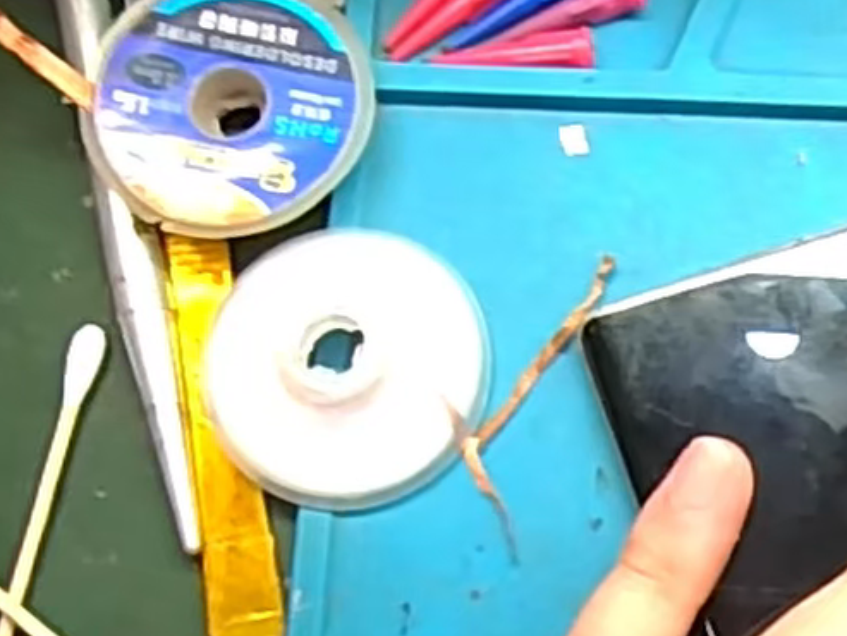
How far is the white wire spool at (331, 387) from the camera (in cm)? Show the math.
Edges: (206, 371), (488, 371)
Physical span: about 4.4 cm
Apparent span = 488 - 206 = 282 px
Focal length: about 1170 px
Depth = focal length * physical span / apparent span = 1170 * 4.4 / 282 = 18.3 cm
